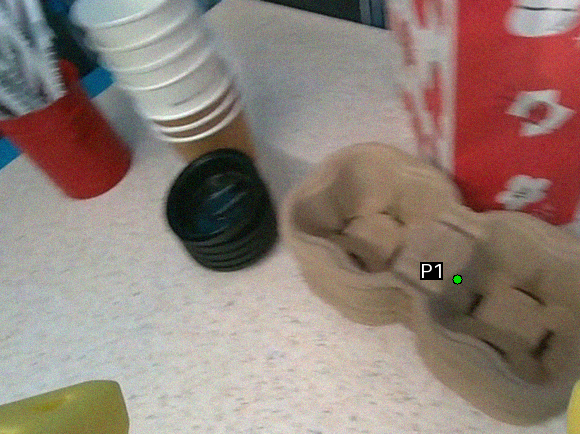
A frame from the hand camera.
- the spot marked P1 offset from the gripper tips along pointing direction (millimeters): 171
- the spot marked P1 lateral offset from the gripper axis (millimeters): 69 to the right
